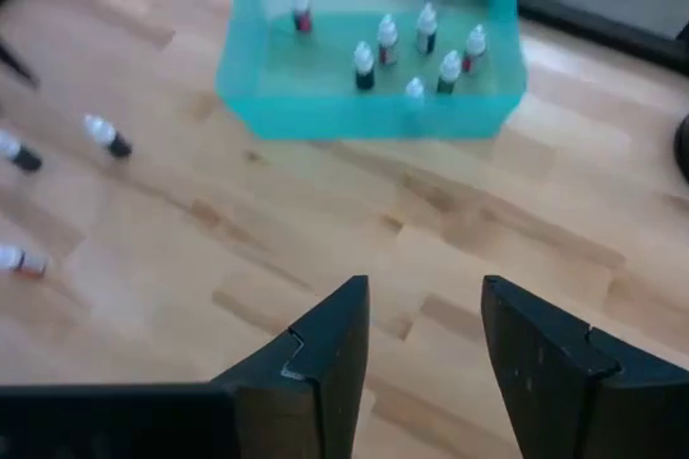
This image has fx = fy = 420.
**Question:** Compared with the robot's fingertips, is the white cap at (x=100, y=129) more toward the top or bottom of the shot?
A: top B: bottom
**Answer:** A

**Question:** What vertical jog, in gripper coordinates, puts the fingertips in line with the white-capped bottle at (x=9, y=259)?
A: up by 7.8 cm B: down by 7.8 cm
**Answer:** B

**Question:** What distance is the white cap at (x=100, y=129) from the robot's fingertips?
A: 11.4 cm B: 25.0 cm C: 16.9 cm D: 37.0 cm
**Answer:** D

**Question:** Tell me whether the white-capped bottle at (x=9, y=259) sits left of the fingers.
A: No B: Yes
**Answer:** B

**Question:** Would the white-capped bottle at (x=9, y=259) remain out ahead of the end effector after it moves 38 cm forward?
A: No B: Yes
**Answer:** A

